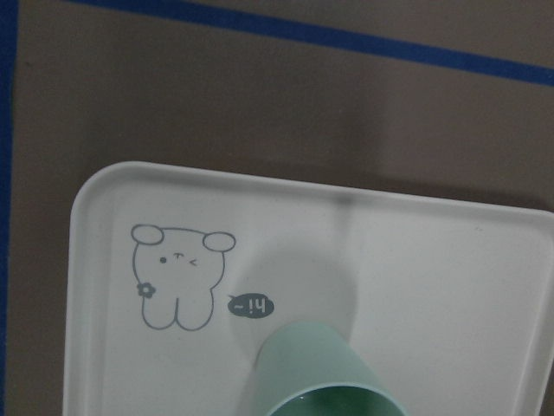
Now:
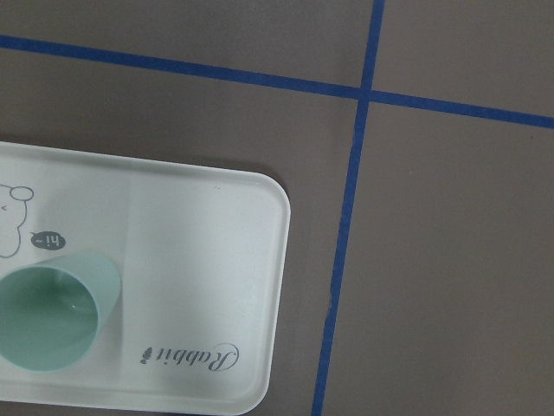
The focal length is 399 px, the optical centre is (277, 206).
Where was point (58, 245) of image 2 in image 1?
[264, 312]
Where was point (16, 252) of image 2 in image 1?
[208, 322]
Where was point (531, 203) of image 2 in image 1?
out of view
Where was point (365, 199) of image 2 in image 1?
out of view
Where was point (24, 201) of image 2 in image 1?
[222, 253]
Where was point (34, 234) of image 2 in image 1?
[232, 297]
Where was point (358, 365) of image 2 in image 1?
out of view
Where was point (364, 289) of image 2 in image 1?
out of view
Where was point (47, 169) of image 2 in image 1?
[256, 207]
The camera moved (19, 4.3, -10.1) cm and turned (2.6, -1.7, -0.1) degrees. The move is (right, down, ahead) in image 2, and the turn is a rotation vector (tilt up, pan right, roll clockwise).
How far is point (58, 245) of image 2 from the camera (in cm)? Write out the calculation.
Match in image 1: (264, 312)
Lens distortion: small
Without the rotation = (264, 312) rotated by (-2.6, 1.7, 0.1) degrees = (276, 332)
Parallax in x = 276 - 58 = 218 px
Pixels from centre = 276 - 277 = -1 px
Depth = (focal length * move right - pixels from centre * move ahead) / parallax = (399 * 19 - (-1) * (-10.1)) / 218 = (7581 - 10.1) / 218 = 7570.9 / 218 = 34.7 cm
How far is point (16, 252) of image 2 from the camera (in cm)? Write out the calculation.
Match in image 1: (208, 322)
Lens distortion: small
Without the rotation = (208, 322) rotated by (-2.6, 1.7, 0.1) degrees = (219, 341)
Parallax in x = 219 - 16 = 203 px
Pixels from centre = 219 - 277 = -58 px
Depth = (focal length * move right - pixels from centre * move ahead) / parallax = (399 * 19 - (-58) * (-10.1)) / 203 = (7581 - 585.8) / 203 = 6995.2 / 203 = 34.5 cm
